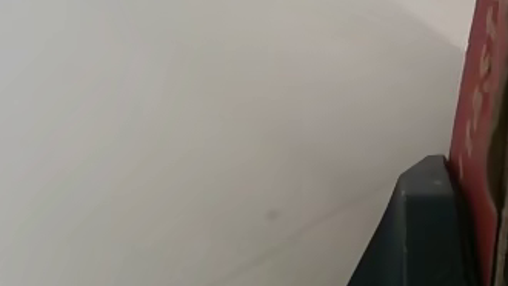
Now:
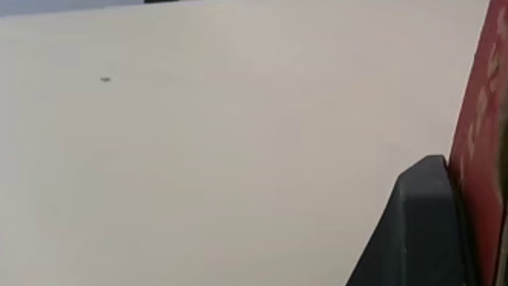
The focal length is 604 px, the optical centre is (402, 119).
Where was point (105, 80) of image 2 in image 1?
out of view
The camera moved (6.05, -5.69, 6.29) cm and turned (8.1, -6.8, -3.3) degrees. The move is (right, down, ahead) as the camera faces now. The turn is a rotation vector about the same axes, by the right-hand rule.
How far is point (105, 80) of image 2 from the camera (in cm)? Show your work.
Same point in image 1: out of view, so can't triangulate
Depth by eye ≈ 41.2 cm
